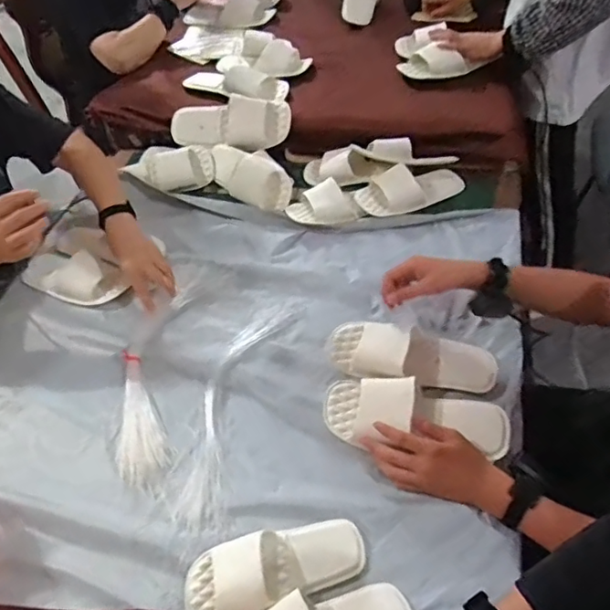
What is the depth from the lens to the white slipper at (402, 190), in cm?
114.1
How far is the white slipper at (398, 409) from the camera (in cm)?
84.3
